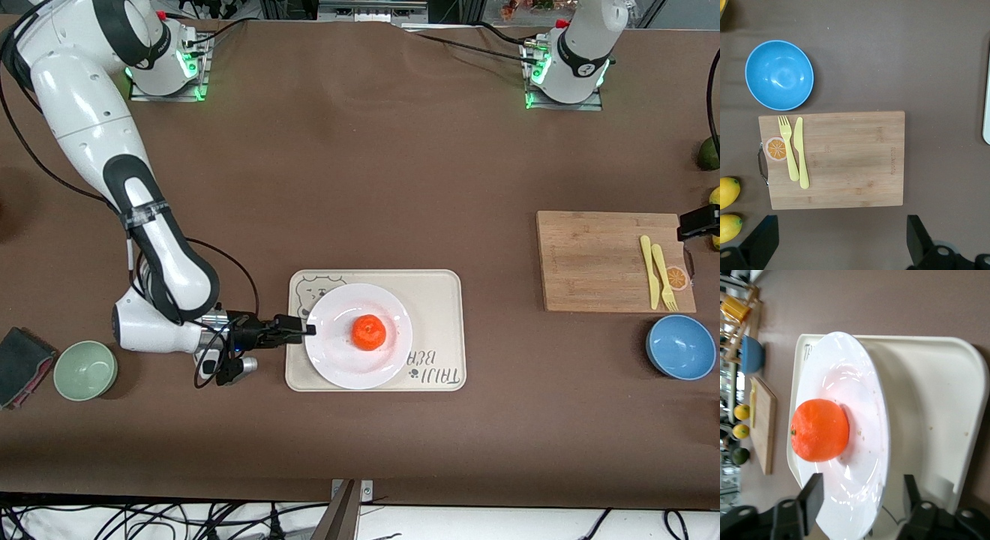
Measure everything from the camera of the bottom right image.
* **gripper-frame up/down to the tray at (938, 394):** up 6.8 cm
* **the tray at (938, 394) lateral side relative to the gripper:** right
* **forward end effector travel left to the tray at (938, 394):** 1.0 cm
